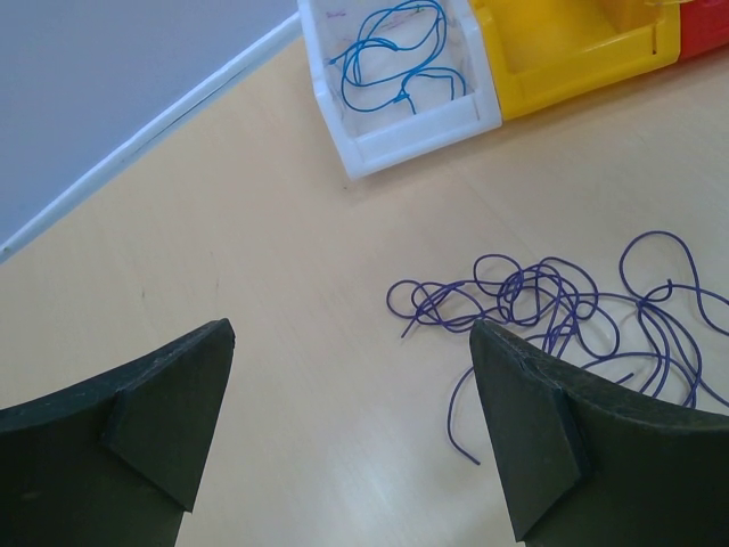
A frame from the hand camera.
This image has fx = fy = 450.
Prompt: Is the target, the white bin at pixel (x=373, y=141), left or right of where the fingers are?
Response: right

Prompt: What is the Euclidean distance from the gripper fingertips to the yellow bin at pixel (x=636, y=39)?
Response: 29 cm

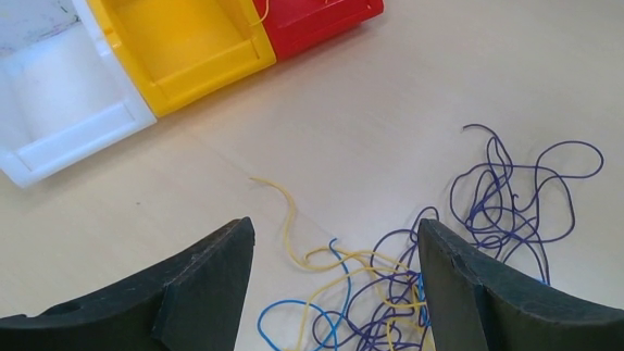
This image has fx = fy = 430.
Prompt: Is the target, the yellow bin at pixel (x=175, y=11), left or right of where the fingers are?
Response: left

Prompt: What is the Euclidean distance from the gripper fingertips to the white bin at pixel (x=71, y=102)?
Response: 38 cm

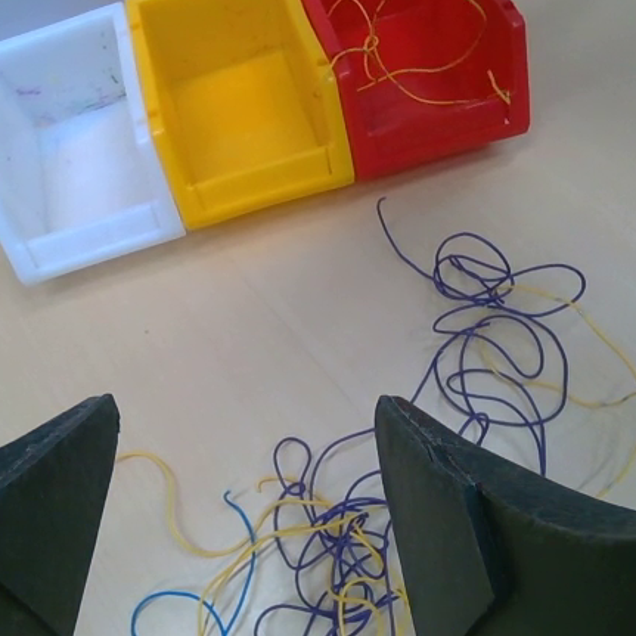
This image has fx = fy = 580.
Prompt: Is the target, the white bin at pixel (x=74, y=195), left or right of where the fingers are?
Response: left

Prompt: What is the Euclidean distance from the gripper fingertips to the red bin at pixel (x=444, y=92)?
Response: 38 cm

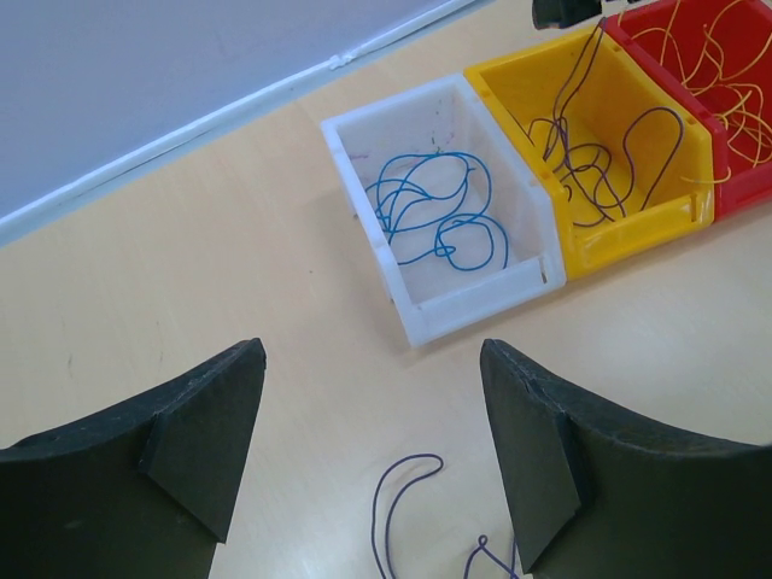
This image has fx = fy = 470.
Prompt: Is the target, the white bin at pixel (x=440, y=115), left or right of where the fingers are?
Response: right

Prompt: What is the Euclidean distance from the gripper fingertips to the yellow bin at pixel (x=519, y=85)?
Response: 33 cm

